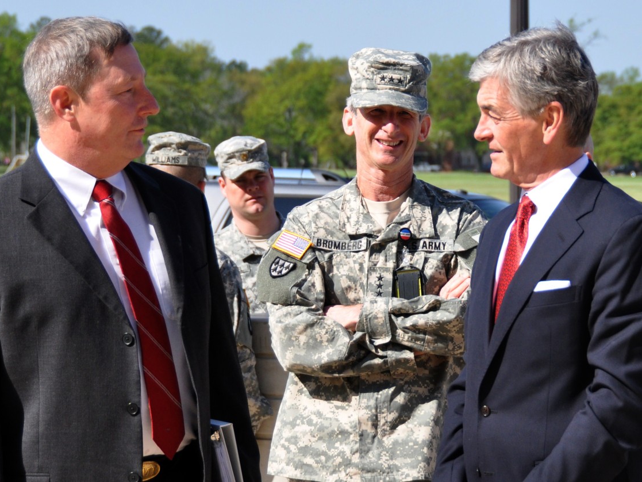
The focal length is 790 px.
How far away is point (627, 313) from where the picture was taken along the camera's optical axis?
1.95m

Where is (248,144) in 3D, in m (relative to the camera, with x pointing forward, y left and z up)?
(5.17, 0.48, 0.63)

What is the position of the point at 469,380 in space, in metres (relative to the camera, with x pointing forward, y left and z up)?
(2.28, -0.43, -0.40)

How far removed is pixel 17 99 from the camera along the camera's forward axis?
2569 inches

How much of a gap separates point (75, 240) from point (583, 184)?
1.39 m

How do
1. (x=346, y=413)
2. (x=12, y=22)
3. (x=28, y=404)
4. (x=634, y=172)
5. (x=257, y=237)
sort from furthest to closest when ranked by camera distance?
(x=12, y=22), (x=634, y=172), (x=257, y=237), (x=346, y=413), (x=28, y=404)

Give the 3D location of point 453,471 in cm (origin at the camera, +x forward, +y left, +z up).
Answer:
(231, -39, -67)

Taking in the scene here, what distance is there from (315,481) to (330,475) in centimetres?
7

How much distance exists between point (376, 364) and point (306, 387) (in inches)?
13.5

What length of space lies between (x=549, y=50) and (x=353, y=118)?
1.22 metres

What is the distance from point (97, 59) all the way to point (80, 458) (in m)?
1.10

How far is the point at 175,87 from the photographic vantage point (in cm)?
7902

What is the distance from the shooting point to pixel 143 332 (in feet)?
7.12

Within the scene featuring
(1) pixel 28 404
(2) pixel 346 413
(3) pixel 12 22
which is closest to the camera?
(1) pixel 28 404

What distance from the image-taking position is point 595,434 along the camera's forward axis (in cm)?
193

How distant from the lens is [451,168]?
75.3m

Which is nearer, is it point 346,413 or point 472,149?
point 346,413

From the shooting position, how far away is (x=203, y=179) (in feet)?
17.4

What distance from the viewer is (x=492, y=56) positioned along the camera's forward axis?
7.46ft

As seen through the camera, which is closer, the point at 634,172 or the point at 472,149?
the point at 634,172

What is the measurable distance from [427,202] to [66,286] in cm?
164

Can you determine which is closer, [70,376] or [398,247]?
[70,376]

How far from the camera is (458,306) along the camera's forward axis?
2.92 meters
